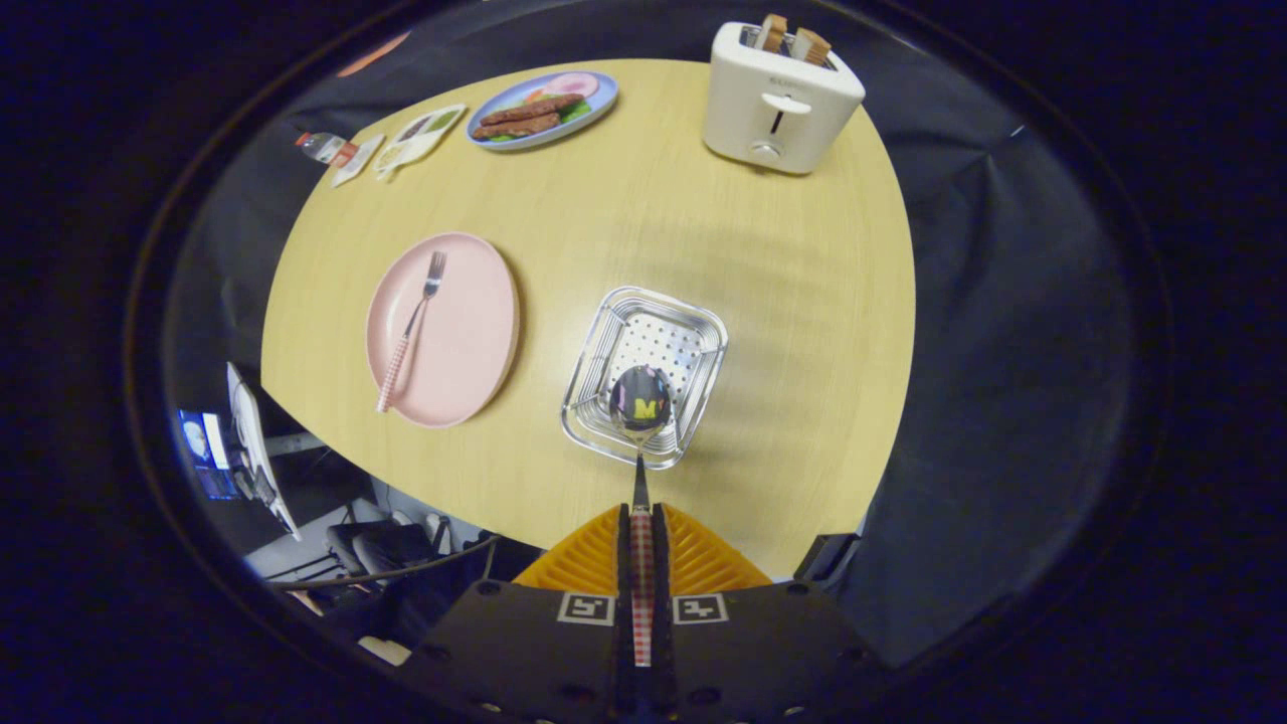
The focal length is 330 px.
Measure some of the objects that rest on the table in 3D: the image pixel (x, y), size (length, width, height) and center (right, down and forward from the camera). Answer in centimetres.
pink plate: [461, 349]; [22.9, 20.4, 2.3]; [-21.8, -4.4, 27.8] cm

